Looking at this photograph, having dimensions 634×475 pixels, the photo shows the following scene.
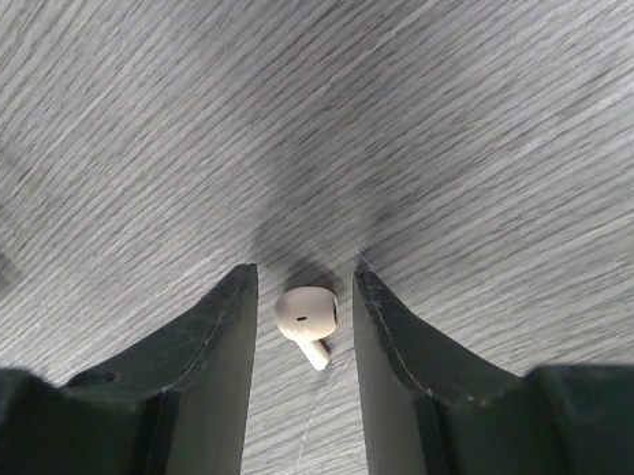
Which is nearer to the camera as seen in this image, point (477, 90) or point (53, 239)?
point (477, 90)

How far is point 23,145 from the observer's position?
15.1cm

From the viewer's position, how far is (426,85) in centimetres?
11.9

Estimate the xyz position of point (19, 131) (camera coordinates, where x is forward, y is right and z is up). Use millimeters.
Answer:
(149, -84, 30)

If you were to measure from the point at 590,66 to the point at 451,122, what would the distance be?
1.19 inches

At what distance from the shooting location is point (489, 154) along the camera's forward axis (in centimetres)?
12.4

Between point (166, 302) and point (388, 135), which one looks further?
point (166, 302)

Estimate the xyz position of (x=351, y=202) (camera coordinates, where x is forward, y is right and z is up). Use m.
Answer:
(0.138, 0.009, 0.009)

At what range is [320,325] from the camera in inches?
5.95

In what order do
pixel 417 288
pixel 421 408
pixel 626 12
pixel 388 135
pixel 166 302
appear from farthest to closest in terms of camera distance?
pixel 166 302 → pixel 417 288 → pixel 388 135 → pixel 626 12 → pixel 421 408

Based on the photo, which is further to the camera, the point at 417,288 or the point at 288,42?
the point at 417,288

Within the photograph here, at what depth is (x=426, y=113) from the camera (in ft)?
0.40

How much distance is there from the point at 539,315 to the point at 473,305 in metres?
0.02

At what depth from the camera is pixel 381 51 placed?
0.12 meters

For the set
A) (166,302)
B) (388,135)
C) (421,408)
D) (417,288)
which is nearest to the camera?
(421,408)

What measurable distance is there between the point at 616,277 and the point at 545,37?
6.3 centimetres

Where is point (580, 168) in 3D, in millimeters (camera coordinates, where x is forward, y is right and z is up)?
(121, 60, 16)

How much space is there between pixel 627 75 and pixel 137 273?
0.14 meters

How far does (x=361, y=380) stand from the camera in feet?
0.38

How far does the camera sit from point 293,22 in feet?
0.39

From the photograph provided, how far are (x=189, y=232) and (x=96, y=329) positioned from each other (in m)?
0.06

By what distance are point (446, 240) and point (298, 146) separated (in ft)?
0.15

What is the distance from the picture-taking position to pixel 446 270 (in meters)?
0.14
